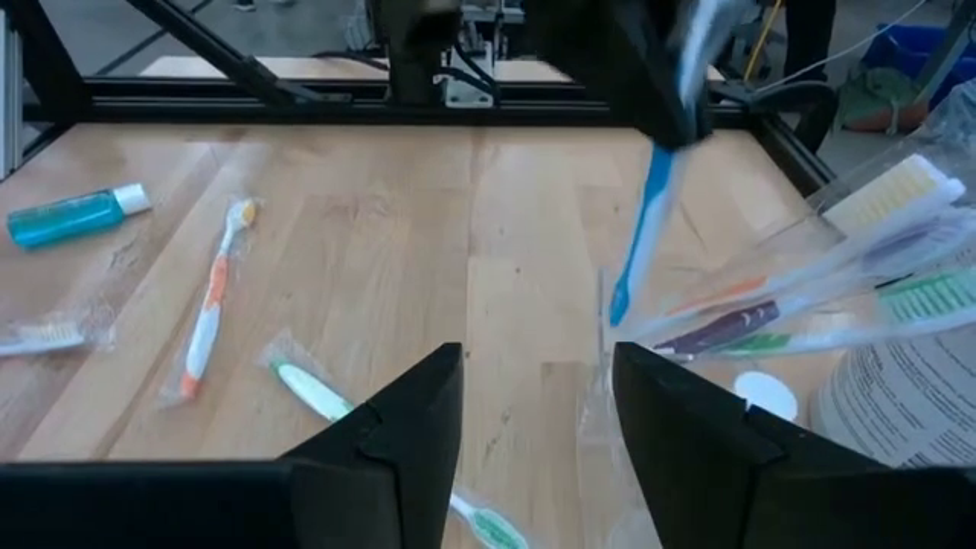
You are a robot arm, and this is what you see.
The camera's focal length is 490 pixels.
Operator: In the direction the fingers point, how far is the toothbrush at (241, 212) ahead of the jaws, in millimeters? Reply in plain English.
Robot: In the pointing direction, the distance still to close between the jaws and the toothbrush at (241, 212) is 297 mm.
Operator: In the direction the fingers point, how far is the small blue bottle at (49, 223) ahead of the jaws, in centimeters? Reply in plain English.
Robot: For the fingertips to be even with the small blue bottle at (49, 223), the arm must advance 26.6 cm.
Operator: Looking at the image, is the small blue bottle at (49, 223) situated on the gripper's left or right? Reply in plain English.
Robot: To center on the small blue bottle at (49, 223), the arm must translate left.
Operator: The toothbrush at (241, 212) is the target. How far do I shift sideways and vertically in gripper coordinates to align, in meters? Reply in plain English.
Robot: Aligning the claw with the toothbrush at (241, 212) in gripper coordinates takes 0.214 m left and 0.034 m down.
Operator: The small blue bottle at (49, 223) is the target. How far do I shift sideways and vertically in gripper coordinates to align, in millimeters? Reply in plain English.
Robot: The in-plane displacement from the gripper axis to the small blue bottle at (49, 223) amounts to 347 mm left and 35 mm down.
